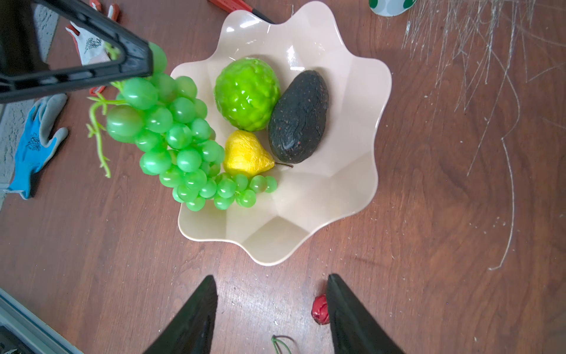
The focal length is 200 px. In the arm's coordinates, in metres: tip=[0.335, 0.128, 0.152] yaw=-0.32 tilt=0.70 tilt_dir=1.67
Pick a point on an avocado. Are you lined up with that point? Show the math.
Avocado: at (298, 118)
Where the gripper would land, going straight down: (301, 249)
Offset right in the image ≈ 0.001 m
Offset up in the image ≈ 0.113 m
Image right, in the arm's axes = (cos(yaw), sin(yaw)) = (cos(-0.32), sin(-0.32)) = (0.949, -0.315)
Image up, in the arm's axes = (-sin(yaw), cos(yaw)) = (0.315, 0.949)
Move = offset right * image right + offset up * image up = 0.001 * (0.949, -0.315) + 0.113 * (0.315, 0.949) = (0.037, 0.107) m
New position = tip + move = (0.335, 0.128) + (0.037, 0.107) = (0.372, 0.235) m
Length of the move = sqrt(0.037^2 + 0.107^2) = 0.113 m
Lined up (within 0.02 m)? 0.113 >= 0.02, so no
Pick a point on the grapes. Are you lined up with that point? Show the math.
Grapes: at (177, 144)
Where the gripper would land, going straight down: (301, 249)
Offset right in the image ≈ -0.092 m
Offset up in the image ≈ 0.083 m
Image right, in the arm's axes = (cos(yaw), sin(yaw)) = (cos(-0.32), sin(-0.32)) = (0.949, -0.315)
Image up, in the arm's axes = (-sin(yaw), cos(yaw)) = (0.315, 0.949)
Move = offset right * image right + offset up * image up = -0.092 * (0.949, -0.315) + 0.083 * (0.315, 0.949) = (-0.061, 0.108) m
New position = tip + move = (0.335, 0.128) + (-0.061, 0.108) = (0.274, 0.236) m
Length of the move = sqrt((-0.061)^2 + 0.108^2) = 0.124 m
Lined up (within 0.02 m)? 0.124 >= 0.02, so no
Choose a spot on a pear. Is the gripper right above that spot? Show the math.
Pear: at (245, 155)
Where the gripper would land, going straight down: (301, 249)
Offset right in the image ≈ -0.060 m
Offset up in the image ≈ 0.086 m
Image right, in the arm's axes = (cos(yaw), sin(yaw)) = (cos(-0.32), sin(-0.32)) = (0.949, -0.315)
Image up, in the arm's axes = (-sin(yaw), cos(yaw)) = (0.315, 0.949)
Move = offset right * image right + offset up * image up = -0.060 * (0.949, -0.315) + 0.086 * (0.315, 0.949) = (-0.030, 0.101) m
New position = tip + move = (0.335, 0.128) + (-0.030, 0.101) = (0.305, 0.229) m
Length of the move = sqrt((-0.030)^2 + 0.101^2) = 0.105 m
Lined up (within 0.02 m)? 0.105 >= 0.02, so no
